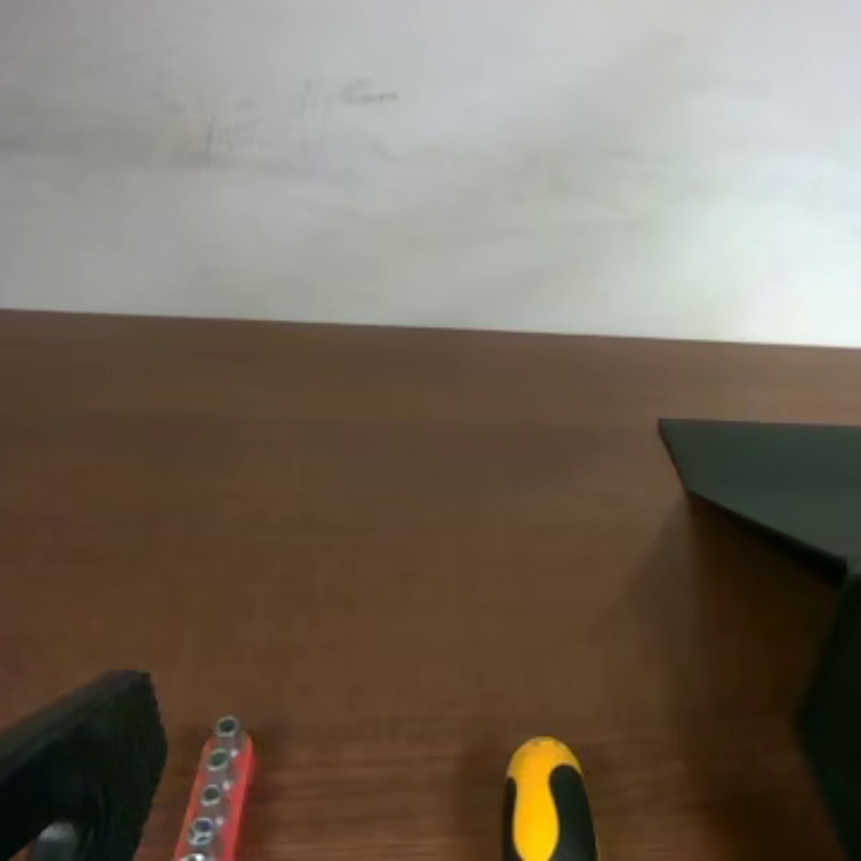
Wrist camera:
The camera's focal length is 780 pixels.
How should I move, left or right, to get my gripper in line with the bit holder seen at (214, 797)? Left.
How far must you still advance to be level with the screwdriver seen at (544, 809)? ~9.2 centimeters.
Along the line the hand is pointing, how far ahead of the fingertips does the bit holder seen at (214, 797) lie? ~9.9 centimeters.
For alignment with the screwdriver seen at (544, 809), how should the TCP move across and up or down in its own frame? Right by 0.4 centimeters, down by 13.6 centimeters.
